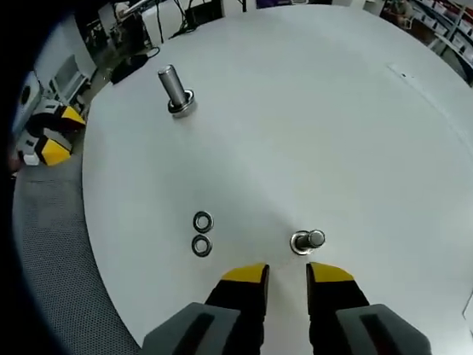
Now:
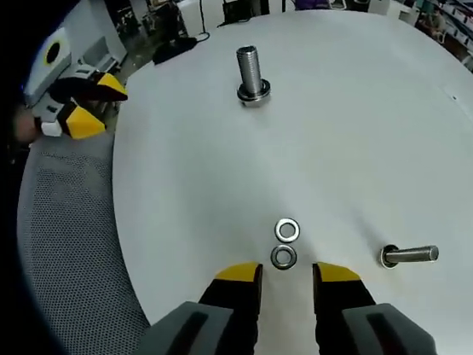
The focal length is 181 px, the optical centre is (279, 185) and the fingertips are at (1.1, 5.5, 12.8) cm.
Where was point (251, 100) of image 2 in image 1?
[179, 110]
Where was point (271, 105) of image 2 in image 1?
[198, 112]
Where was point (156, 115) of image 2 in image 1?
[111, 135]
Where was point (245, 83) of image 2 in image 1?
[171, 96]
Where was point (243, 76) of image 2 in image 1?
[168, 91]
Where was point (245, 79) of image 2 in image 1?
[170, 94]
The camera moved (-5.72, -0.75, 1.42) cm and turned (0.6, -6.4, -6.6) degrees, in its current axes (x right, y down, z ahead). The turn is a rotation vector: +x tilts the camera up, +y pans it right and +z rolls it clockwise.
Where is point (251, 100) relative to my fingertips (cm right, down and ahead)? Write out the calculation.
In image 1: (179, 110)
Lens distortion: too large to triangulate
Depth by eye ≈ 17.2 cm
Right of the camera ≈ -2.9 cm
Down from the camera ≈ -8.9 cm
From the fingertips = (right, down, depth) - fingertips = (-2.9, -8.9, 17.2) - (1.1, 5.5, 12.8) = (-4.0, -14.4, 4.4) cm
Between the fingers? no
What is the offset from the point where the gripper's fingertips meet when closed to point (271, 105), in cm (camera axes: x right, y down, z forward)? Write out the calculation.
In image 1: (198, 112)
Lens distortion: too large to triangulate
Depth by eye ≈ 18.5 cm
Right of the camera ≈ -0.9 cm
Down from the camera ≈ -8.8 cm
From the fingertips = (right, down, depth) - fingertips = (-0.9, -8.8, 18.5) - (1.1, 5.5, 12.8) = (-2.0, -14.3, 5.7) cm
Between the fingers? no
